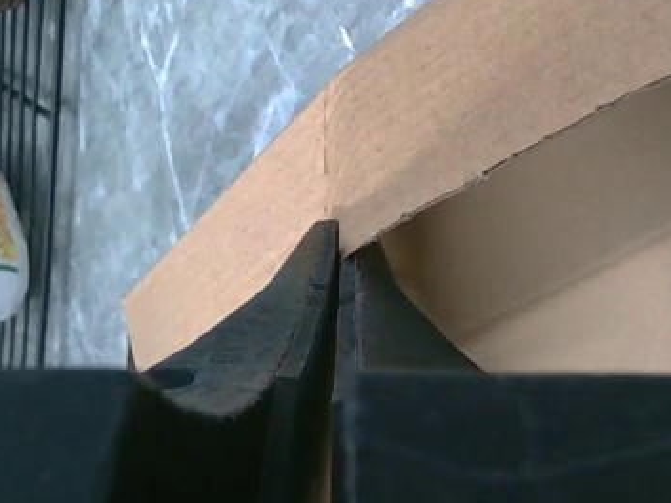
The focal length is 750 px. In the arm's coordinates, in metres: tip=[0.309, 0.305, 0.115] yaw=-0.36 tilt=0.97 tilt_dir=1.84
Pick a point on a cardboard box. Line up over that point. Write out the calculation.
Cardboard box: pixel (628, 155)
Spot straight below the gripper: (566, 178)
Gap right in the image ≈ 0.017 m
Gap up in the image ≈ 0.008 m
Image right, in the arm's axes = (cos(yaw), sin(yaw)) = (cos(-0.36), sin(-0.36)) = (0.936, -0.352)
Image up, in the arm's axes = (-sin(yaw), cos(yaw)) = (0.352, 0.936)
Move = gap right × image right + gap up × image up = 0.017 × (0.936, -0.352) + 0.008 × (0.352, 0.936) = (0.019, 0.002) m
Target = tip + move = (0.309, 0.305) + (0.019, 0.002) = (0.328, 0.307) m
Distance to move = √(0.019² + 0.002²) = 0.019 m
Lined up already (within 0.02 m)? 0.019 < 0.02, so yes
